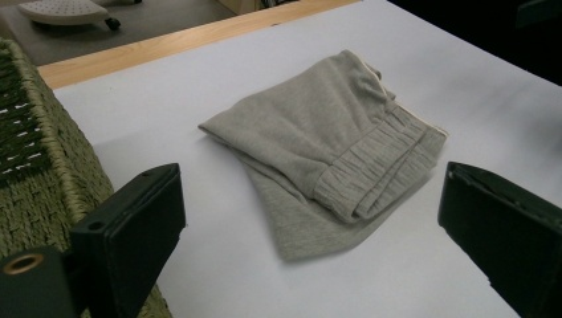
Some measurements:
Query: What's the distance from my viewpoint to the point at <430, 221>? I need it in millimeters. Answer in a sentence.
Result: The estimated depth of the point at <430, 221> from the camera is 278 mm.
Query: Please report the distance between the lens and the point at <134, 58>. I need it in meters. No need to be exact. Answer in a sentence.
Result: From where the picture was taken, the point at <134, 58> is about 0.43 m away.
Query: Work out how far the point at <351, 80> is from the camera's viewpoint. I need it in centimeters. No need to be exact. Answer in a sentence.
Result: From the lens, the point at <351, 80> is about 36 cm away.
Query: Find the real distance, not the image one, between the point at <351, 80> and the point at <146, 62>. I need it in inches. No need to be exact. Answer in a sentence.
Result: Between the point at <351, 80> and the point at <146, 62>, the distance is 11 in.
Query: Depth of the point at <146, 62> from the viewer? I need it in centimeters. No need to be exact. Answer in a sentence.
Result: The point at <146, 62> lies at roughly 40 cm from the camera.
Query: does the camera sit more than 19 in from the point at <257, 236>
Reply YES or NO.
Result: NO.
